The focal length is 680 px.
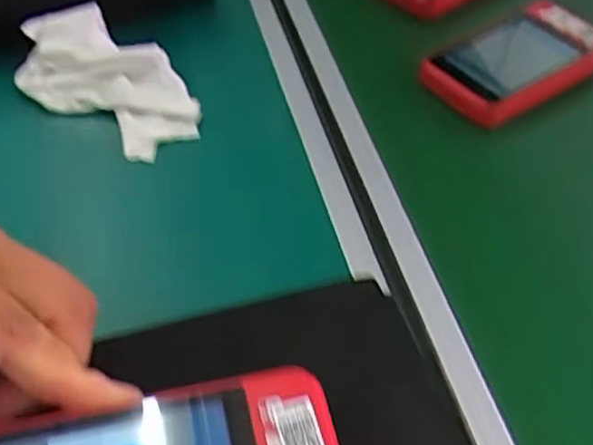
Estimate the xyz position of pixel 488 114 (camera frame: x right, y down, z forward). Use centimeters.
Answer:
(11.5, -6.5, 42.4)

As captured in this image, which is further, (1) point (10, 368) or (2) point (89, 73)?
(2) point (89, 73)

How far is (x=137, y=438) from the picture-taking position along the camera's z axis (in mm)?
195

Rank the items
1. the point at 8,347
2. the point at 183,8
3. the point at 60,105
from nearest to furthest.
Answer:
the point at 8,347 < the point at 60,105 < the point at 183,8

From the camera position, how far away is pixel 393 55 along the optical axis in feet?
1.773

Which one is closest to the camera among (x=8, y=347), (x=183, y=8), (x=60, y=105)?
(x=8, y=347)

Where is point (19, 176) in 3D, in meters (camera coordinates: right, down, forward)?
(-0.201, -0.034, 0.483)

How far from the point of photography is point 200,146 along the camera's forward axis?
497mm

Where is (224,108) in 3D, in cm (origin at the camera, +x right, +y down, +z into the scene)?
(-5.2, -8.1, 48.6)

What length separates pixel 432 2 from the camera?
1.660ft

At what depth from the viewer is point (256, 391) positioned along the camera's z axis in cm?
20.7

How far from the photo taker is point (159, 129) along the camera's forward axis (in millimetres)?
402

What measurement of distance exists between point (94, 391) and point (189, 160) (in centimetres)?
32.3

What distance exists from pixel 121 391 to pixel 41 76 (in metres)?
0.277

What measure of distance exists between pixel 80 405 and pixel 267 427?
5.8 cm

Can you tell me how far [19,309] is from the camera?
0.668 ft

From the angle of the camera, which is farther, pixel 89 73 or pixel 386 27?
pixel 386 27

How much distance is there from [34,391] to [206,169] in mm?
336

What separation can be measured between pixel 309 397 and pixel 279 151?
329mm

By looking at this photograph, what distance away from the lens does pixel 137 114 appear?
410 mm

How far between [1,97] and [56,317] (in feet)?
0.855

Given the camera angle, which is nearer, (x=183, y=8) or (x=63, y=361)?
(x=63, y=361)

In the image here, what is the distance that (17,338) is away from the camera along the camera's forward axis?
198 millimetres
